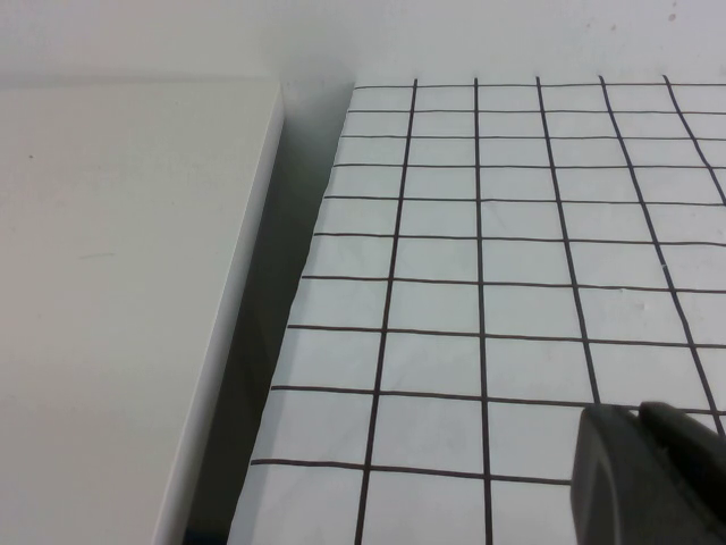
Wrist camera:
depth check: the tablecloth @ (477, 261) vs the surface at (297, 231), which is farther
surface at (297, 231)
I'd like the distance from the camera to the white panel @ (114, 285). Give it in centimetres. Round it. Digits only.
39
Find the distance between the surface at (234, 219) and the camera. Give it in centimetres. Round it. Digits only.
43
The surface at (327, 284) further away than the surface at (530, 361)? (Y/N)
Y
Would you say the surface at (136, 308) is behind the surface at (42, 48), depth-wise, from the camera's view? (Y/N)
N
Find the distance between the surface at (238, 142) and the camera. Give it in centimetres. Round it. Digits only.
51
